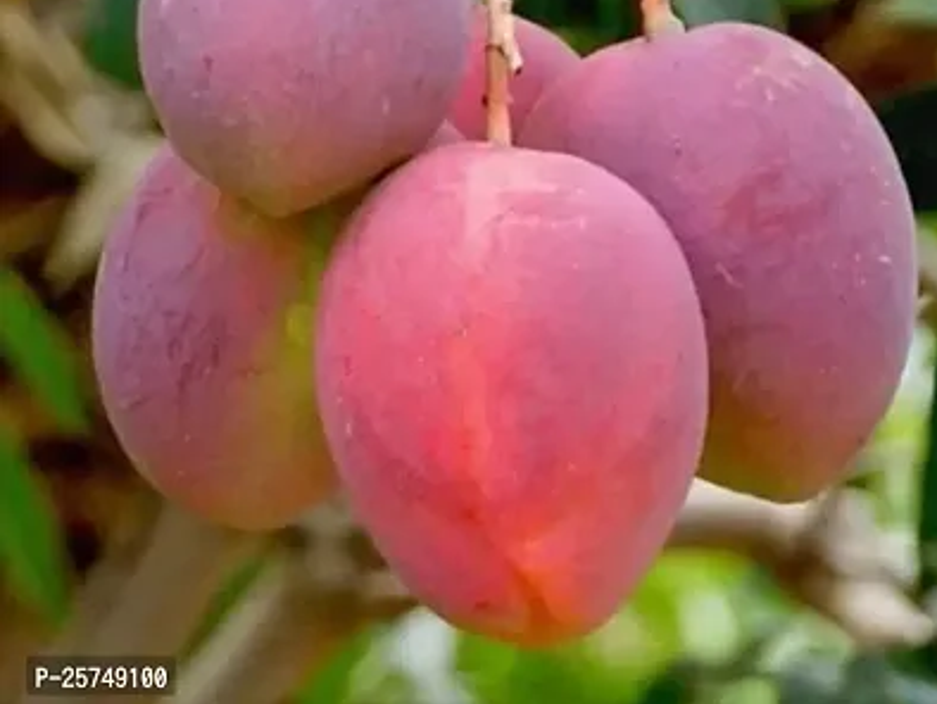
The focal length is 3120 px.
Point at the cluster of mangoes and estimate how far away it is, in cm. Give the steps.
Pixel: (479, 258)
Edges: (151, 101), (878, 415)
Size in pixels = sqrt((878 - 151)**2 + (415 - 101)**2) = 792 px
Real size ~ 17.6 cm
Distance = focal length * real size / size in pixels = 3120 * 17.6 / 792 = 69.3 cm
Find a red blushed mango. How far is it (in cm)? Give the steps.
Pixel: (512, 386)
Edges: (483, 143), (545, 643)
Size in pixels = sqrt((545 - 483)**2 + (643 - 143)**2) = 504 px
Real size ~ 10.8 cm
Distance = focal length * real size / size in pixels = 3120 * 10.8 / 504 = 66.9 cm
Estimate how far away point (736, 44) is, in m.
0.72
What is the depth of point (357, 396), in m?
0.67
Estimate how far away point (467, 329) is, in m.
0.67
